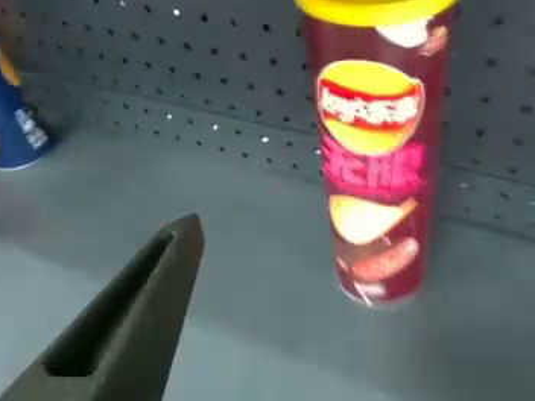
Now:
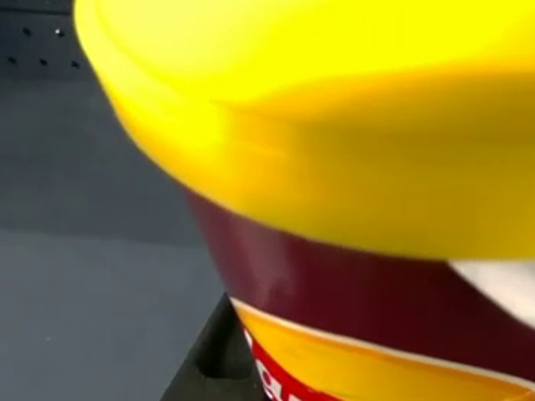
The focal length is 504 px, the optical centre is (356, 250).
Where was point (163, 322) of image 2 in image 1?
hidden
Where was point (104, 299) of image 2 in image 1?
[69, 324]
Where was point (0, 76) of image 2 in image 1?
[87, 128]
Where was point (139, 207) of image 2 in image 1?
[126, 254]
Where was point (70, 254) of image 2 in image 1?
[66, 283]
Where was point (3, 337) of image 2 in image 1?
out of view
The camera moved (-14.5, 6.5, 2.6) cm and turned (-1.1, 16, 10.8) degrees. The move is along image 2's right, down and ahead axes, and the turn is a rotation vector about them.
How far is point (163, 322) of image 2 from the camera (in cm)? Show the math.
Same point in image 1: hidden, so can't triangulate
Depth by eye ≈ 25.0 cm
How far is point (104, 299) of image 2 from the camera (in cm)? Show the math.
Same point in image 1: (69, 324)
Lens distortion: small
Without the rotation = (69, 324) rotated by (1.1, -16, -10.8) degrees = (-132, 410)
Shift in x = -132 - 104 = -236 px
Pixels from centre = -132 - 356 = -488 px
Depth = (focal length * move right - pixels from centre * move ahead) / shift = (504 * (-14.5) - (-488) * 2.6) / (-236) = (-7308 - (-1268.8)) / (-236) = -6039.2 / (-236) = 25.6 cm
